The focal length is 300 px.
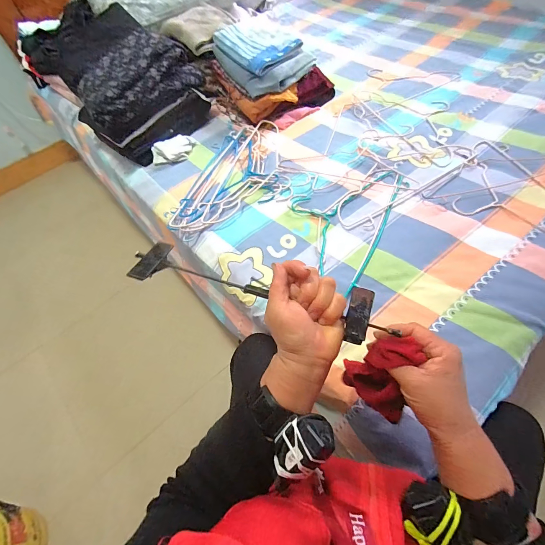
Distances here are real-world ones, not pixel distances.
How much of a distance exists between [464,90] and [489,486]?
1.251 meters

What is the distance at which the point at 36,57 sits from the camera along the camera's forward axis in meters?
1.221

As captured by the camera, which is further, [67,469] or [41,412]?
[41,412]

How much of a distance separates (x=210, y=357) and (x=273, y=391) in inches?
33.30

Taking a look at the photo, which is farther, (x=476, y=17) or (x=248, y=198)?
(x=476, y=17)

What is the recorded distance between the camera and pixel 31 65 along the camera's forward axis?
1.260 meters

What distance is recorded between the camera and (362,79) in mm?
1137

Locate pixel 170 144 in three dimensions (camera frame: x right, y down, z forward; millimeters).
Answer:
(-326, -409, 970)

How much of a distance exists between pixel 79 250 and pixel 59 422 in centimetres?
92.2

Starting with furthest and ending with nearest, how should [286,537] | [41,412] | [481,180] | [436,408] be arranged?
[41,412]
[481,180]
[436,408]
[286,537]

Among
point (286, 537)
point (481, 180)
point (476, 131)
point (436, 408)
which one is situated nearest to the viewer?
point (286, 537)

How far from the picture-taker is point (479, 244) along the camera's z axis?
2.277 ft

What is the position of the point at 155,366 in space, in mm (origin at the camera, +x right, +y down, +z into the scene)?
(-428, 344, 1108)

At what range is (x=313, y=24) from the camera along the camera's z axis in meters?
1.464

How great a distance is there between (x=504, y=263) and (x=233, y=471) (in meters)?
0.680

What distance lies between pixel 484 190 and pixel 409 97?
1.599ft

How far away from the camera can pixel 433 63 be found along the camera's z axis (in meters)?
1.157

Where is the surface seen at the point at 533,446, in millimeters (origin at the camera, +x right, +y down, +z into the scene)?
(454, 304, 528)

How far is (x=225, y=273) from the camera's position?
730mm

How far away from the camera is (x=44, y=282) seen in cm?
151.4

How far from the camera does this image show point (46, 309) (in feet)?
4.716

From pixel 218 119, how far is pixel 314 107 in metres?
0.341
